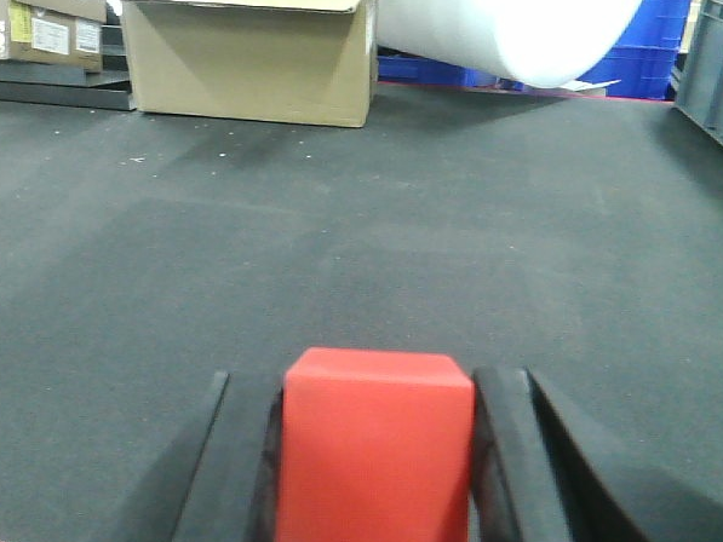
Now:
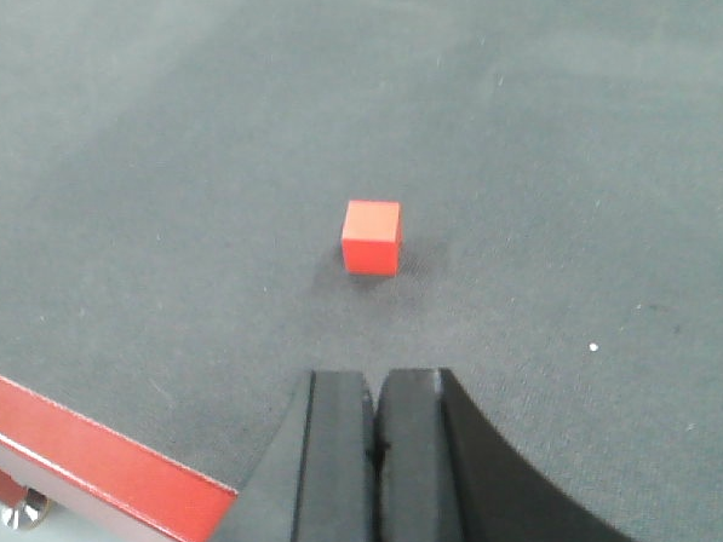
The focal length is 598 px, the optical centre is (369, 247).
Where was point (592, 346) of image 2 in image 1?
hidden
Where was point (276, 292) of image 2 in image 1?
[155, 420]
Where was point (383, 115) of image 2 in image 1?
[246, 285]
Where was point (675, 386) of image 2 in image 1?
hidden
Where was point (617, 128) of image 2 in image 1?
[421, 286]
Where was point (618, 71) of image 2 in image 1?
[422, 248]
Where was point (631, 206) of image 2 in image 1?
[432, 336]
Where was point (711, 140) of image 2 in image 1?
[486, 290]
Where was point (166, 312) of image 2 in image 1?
[55, 445]
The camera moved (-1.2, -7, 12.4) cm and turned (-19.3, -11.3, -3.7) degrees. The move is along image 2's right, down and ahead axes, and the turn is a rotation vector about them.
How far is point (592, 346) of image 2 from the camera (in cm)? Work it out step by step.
Match in image 1: hidden, so can't triangulate
Depth ~ 35.5 cm
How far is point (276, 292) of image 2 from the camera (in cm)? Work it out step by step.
Match in image 1: (155, 420)
Lens distortion: small
Without the rotation = (155, 420) rotated by (19.3, 11.3, 3.7) degrees = (283, 201)
Parallax in y = 201 - 292 = -91 px
Pixels from centre = 201 - 247 = -46 px
Depth = (focal length * move down - pixels from centre * move ahead) / parallax = (598 * (-7) - (-46) * 12.4) / (-91) = (-4186 - (-570.4)) / (-91) = -3615.6 / (-91) = 39.7 cm
